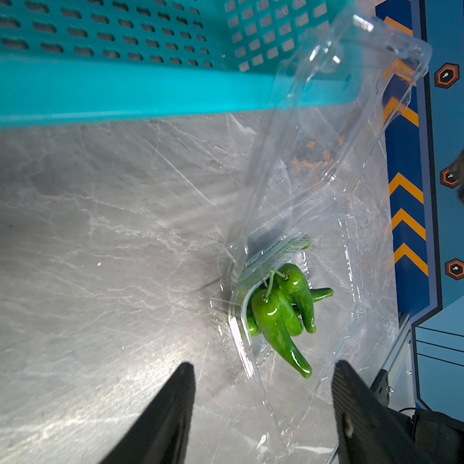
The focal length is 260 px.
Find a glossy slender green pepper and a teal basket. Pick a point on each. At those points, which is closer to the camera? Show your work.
Glossy slender green pepper: at (270, 308), depth ≈ 22.3 cm
Teal basket: at (7, 63), depth ≈ 5.2 cm
Comparison: 5.2 < 22.3
Answer: teal basket
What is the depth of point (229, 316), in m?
0.23
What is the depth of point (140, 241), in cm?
17.2
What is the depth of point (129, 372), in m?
0.17
